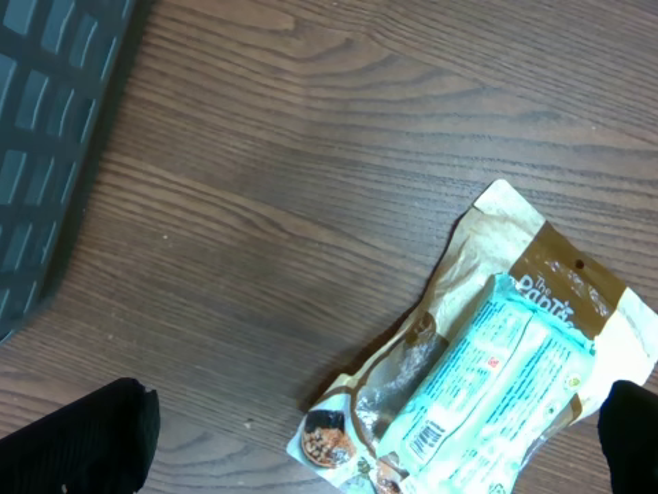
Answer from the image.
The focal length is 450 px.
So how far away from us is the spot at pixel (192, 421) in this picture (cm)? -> 31.5 centimeters.
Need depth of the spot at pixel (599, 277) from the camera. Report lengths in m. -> 0.278 meters.
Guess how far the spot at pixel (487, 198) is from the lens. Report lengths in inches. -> 11.4 inches.
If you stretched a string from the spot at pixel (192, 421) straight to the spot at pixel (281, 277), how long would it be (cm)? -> 11.8 centimeters.
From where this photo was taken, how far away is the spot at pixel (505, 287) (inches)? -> 10.2 inches.
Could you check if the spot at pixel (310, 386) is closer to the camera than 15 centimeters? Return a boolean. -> False
